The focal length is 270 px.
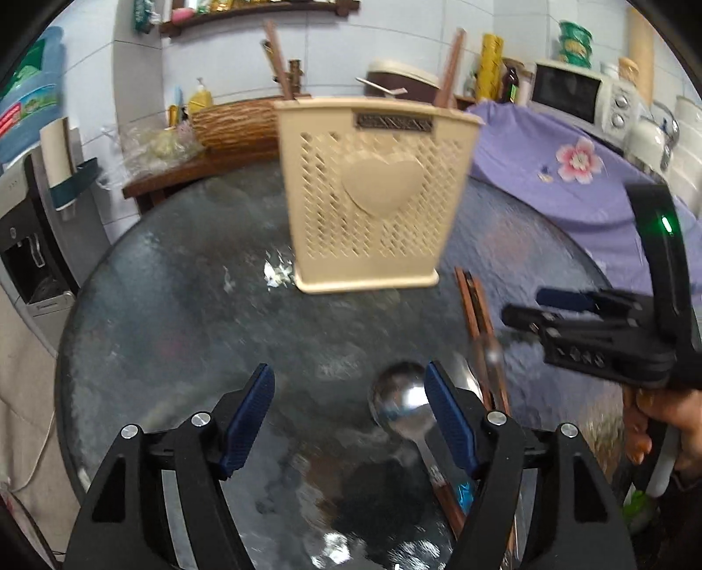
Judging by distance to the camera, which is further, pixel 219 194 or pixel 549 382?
pixel 219 194

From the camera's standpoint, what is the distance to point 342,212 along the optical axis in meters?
0.186

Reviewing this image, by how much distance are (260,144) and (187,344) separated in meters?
0.639

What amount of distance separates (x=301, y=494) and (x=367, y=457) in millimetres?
46

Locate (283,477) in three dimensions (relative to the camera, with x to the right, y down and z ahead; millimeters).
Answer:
(-39, 106, 126)

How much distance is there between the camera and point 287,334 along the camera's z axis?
203mm

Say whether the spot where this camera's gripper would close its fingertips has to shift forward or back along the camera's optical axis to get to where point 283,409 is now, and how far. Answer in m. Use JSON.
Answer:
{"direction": "forward", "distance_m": 0.028}

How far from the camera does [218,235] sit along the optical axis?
0.308m

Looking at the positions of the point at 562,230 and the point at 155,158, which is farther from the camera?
the point at 155,158

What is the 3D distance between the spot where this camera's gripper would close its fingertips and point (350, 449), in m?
0.059

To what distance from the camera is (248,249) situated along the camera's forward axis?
0.934 ft

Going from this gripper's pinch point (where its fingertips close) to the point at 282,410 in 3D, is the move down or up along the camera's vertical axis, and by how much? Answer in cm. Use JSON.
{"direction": "down", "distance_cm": 3.9}

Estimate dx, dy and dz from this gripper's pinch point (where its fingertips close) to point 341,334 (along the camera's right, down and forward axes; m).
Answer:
(-0.007, -0.005, 0.075)

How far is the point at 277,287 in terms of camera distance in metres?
0.241

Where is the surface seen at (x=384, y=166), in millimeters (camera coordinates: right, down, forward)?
(22, -85, 162)

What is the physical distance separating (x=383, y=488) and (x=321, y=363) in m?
0.096

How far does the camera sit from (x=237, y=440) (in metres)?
0.070

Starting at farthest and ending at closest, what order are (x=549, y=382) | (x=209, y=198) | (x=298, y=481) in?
(x=209, y=198), (x=549, y=382), (x=298, y=481)

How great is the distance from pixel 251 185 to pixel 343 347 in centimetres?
37.4

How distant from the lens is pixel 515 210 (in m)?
0.416

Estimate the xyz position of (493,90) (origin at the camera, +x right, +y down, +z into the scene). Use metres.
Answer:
(0.610, -0.872, 0.773)

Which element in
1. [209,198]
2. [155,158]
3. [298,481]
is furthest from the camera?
[155,158]

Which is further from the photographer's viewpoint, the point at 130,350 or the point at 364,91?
the point at 364,91

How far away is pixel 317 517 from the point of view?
0.361 feet

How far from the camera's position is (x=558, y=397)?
160 mm

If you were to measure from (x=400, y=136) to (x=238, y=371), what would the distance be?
0.194 m

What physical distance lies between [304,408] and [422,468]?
3.29 inches
